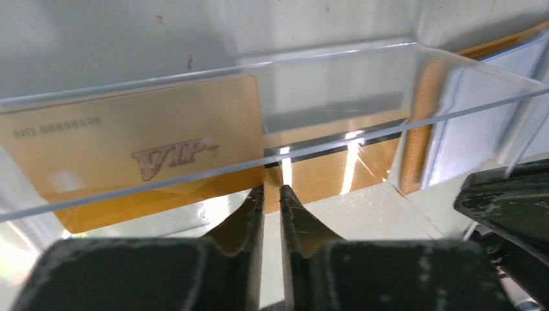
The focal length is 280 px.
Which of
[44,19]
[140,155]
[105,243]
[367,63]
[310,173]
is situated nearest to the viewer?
[105,243]

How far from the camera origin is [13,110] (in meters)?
0.093

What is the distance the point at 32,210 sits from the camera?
10.7 cm

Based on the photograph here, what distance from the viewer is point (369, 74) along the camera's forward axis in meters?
0.137

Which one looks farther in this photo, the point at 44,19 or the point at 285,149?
the point at 285,149

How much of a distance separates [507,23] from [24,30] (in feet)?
0.698

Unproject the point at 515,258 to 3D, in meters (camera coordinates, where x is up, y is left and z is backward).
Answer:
(-0.121, -0.280, -0.324)

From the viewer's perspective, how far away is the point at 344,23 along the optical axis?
0.117m

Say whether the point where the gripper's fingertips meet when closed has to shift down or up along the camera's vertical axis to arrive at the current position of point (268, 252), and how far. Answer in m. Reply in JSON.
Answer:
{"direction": "down", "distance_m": 0.049}

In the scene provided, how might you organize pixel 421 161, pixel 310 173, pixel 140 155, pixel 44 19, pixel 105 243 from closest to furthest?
pixel 105 243 < pixel 44 19 < pixel 140 155 < pixel 310 173 < pixel 421 161

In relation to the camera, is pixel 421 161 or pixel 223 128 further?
pixel 421 161

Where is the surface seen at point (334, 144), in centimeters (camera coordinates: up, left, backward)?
(0.6, -3.1, -14.9)

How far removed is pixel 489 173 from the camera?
4.73 inches

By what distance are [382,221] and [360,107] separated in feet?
0.384

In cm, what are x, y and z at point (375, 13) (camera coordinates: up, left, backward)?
(6.2, -4.3, -12.0)

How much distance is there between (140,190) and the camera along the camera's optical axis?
0.110 m

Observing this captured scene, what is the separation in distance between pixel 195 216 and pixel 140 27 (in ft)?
0.319

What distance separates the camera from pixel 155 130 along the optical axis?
0.107m

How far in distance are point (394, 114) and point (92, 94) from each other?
0.475 feet

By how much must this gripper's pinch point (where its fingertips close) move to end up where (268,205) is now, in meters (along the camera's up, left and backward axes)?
(-0.009, 0.003, -0.008)

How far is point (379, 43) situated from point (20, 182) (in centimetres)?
16.4

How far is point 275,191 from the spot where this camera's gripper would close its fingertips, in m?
0.002

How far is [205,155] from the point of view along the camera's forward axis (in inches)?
4.54

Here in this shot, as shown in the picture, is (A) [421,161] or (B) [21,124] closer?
(B) [21,124]

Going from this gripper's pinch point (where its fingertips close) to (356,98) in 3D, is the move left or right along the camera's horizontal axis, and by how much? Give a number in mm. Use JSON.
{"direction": "right", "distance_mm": 43}

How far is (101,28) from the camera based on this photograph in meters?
0.091

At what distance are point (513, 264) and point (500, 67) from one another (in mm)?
290
